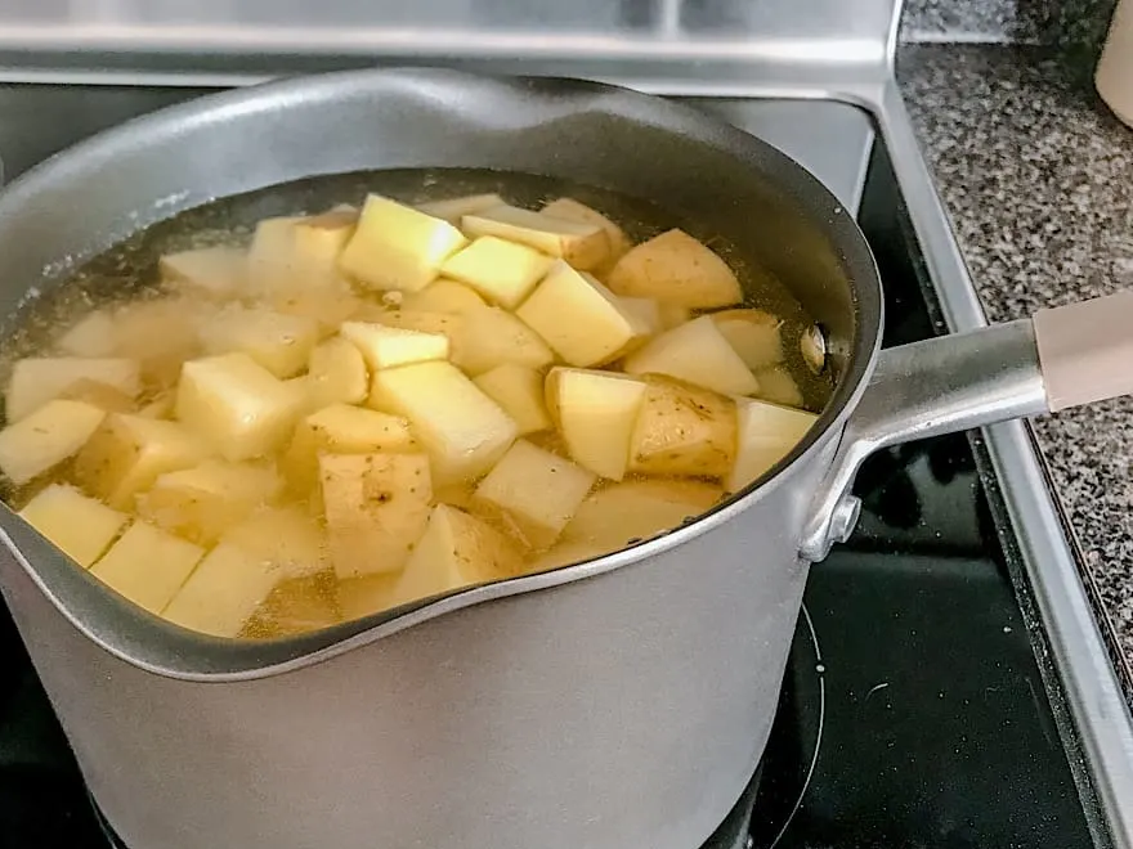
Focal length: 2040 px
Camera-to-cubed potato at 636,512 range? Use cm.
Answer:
43.9 centimetres
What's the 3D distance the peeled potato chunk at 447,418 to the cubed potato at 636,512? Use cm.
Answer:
5.2 centimetres
